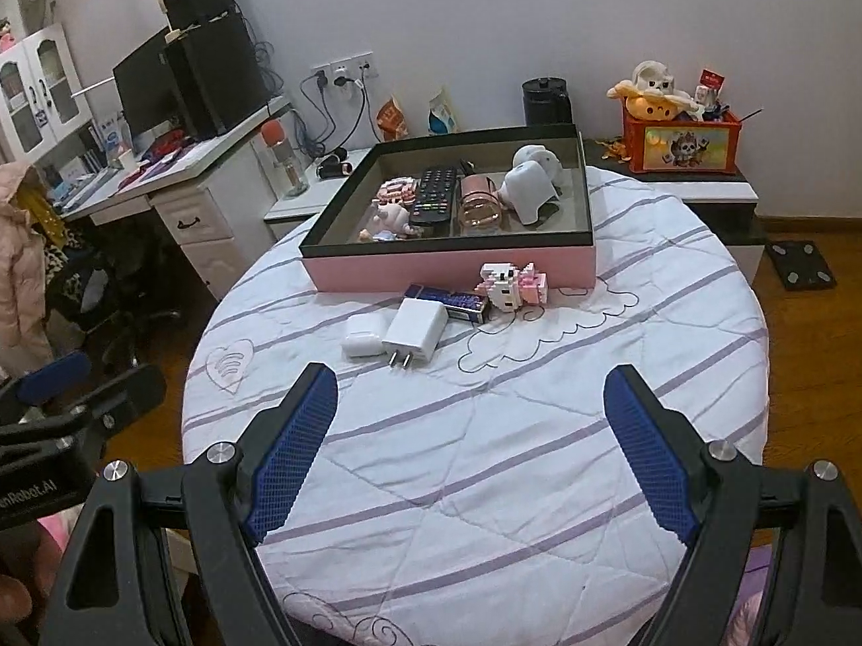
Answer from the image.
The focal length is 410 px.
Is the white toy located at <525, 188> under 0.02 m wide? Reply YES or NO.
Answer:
NO
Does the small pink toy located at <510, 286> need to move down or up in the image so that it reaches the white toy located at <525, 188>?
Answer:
Up
